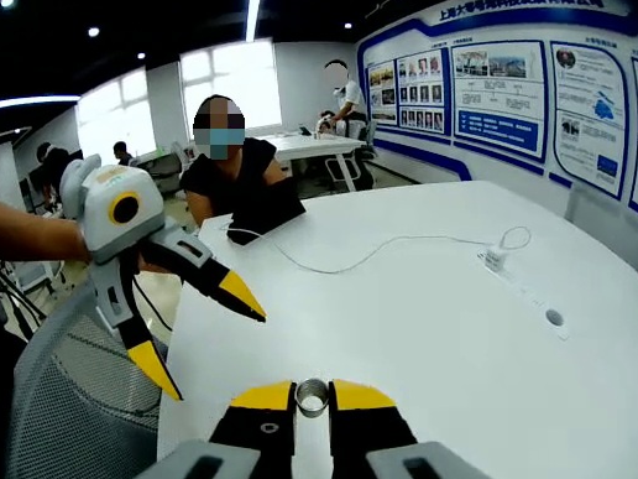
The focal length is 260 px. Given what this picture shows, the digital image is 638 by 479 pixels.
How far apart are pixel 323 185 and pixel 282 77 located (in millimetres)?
2603

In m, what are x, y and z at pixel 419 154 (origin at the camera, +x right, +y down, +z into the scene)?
(1.336, -1.154, 3.176)

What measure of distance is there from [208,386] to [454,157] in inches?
119.60

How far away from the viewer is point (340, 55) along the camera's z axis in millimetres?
3843

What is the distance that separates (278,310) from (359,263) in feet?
0.59

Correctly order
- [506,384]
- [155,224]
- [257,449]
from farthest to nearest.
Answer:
[506,384] → [155,224] → [257,449]

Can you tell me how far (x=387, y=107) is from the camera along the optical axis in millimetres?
3545

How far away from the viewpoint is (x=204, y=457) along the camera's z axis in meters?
0.04

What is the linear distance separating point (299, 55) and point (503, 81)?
3421mm

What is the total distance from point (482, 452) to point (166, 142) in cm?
501.3

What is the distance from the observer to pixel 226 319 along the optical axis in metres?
0.37

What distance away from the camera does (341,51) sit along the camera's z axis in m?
3.82

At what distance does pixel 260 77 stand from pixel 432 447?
4.78 m

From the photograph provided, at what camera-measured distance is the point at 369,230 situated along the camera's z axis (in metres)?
0.60

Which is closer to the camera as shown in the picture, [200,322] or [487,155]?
[200,322]

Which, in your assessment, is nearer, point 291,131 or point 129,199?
point 129,199

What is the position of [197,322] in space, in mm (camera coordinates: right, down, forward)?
(-193, 128, 366)

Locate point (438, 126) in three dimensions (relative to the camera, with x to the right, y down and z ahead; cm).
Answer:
(139.2, -134.3, 264.2)

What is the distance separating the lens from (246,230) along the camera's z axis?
22.74 inches

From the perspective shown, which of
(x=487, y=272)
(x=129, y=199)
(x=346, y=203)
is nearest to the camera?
(x=129, y=199)

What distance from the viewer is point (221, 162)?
2.702 feet

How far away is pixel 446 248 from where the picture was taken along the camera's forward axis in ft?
1.67
